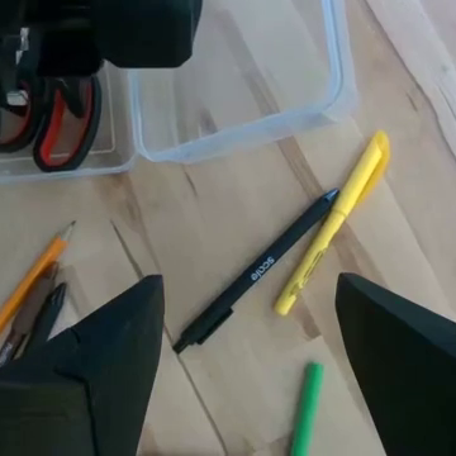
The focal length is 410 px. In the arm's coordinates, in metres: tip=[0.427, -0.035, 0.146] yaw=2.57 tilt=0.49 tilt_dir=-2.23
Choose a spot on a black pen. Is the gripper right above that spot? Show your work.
Black pen: pixel (204, 324)
Going straight down, the gripper lands at: (225, 288)
Gap right in the picture ≈ -0.013 m
Gap up in the picture ≈ -0.023 m
Picture right, in the arm's axes = (cos(yaw), sin(yaw)) = (cos(2.57), sin(2.57)) = (-0.841, 0.541)
Picture up, in the arm's axes = (-sin(yaw), cos(yaw)) = (-0.541, -0.841)
Move = gap right * picture right + gap up * picture up = -0.013 * (-0.841, 0.541) + (-0.023) * (-0.541, -0.841) = (0.023, 0.012) m
New position = tip + move = (0.427, -0.035) + (0.023, 0.012) = (0.450, -0.023) m
Distance to move = sqrt(0.023^2 + 0.012^2) = 0.026 m
Lined up (within 0.02 m)? 0.026 >= 0.02, so no
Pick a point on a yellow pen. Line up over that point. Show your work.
Yellow pen: pixel (370, 166)
Going straight down, the gripper lands at: (225, 288)
Gap right in the picture ≈ 0.096 m
Gap up in the picture ≈ 0.078 m
Picture right, in the arm's axes = (cos(yaw), sin(yaw)) = (cos(2.57), sin(2.57)) = (-0.841, 0.541)
Picture up, in the arm's axes = (-sin(yaw), cos(yaw)) = (-0.541, -0.841)
Move = gap right * picture right + gap up * picture up = 0.096 * (-0.841, 0.541) + 0.078 * (-0.541, -0.841) = (-0.123, -0.014) m
New position = tip + move = (0.427, -0.035) + (-0.123, -0.014) = (0.304, -0.049) m
Distance to move = sqrt((-0.123)^2 + (-0.014)^2) = 0.124 m
Already lined up (within 0.02 m)? 0.124 >= 0.02, so no
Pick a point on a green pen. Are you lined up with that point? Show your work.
Green pen: pixel (308, 404)
Going straight down, the gripper lands at: (225, 288)
Gap right in the picture ≈ 0.053 m
Gap up in the picture ≈ -0.073 m
Picture right, in the arm's axes = (cos(yaw), sin(yaw)) = (cos(2.57), sin(2.57)) = (-0.841, 0.541)
Picture up, in the arm's axes = (-sin(yaw), cos(yaw)) = (-0.541, -0.841)
Move = gap right * picture right + gap up * picture up = 0.053 * (-0.841, 0.541) + (-0.073) * (-0.541, -0.841) = (-0.005, 0.090) m
New position = tip + move = (0.427, -0.035) + (-0.005, 0.090) = (0.422, 0.055) m
Distance to move = sqrt((-0.005)^2 + 0.090^2) = 0.090 m
Lined up (within 0.02 m)? 0.090 >= 0.02, so no
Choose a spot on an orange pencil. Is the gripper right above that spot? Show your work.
Orange pencil: pixel (58, 245)
Going straight down, the gripper lands at: (225, 288)
Gap right in the picture ≈ -0.102 m
Gap up in the picture ≈ 0.026 m
Picture right, in the arm's axes = (cos(yaw), sin(yaw)) = (cos(2.57), sin(2.57)) = (-0.841, 0.541)
Picture up, in the arm's axes = (-sin(yaw), cos(yaw)) = (-0.541, -0.841)
Move = gap right * picture right + gap up * picture up = -0.102 * (-0.841, 0.541) + 0.026 * (-0.541, -0.841) = (0.072, -0.077) m
New position = tip + move = (0.427, -0.035) + (0.072, -0.077) = (0.499, -0.112) m
Distance to move = sqrt(0.072^2 + (-0.077)^2) = 0.105 m
Lined up (within 0.02 m)? 0.105 >= 0.02, so no
